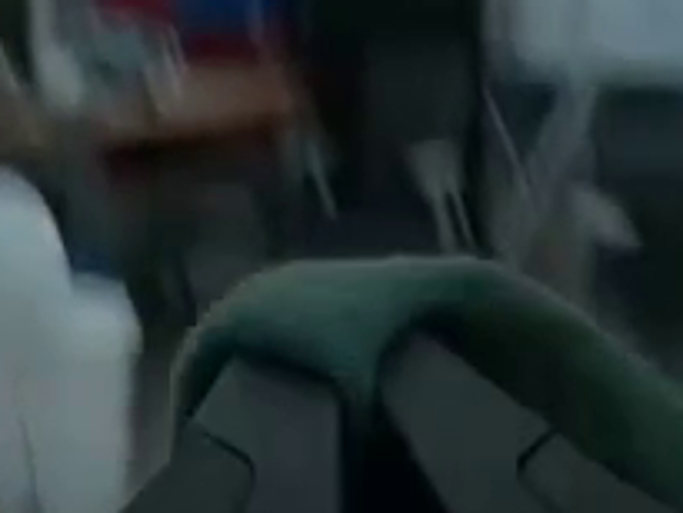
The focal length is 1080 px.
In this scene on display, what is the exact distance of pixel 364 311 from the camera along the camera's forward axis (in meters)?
0.097

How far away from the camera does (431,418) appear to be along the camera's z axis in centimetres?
8.0

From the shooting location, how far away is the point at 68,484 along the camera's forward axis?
2.534 meters

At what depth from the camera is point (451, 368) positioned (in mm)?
89

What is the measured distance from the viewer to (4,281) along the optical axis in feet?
7.831
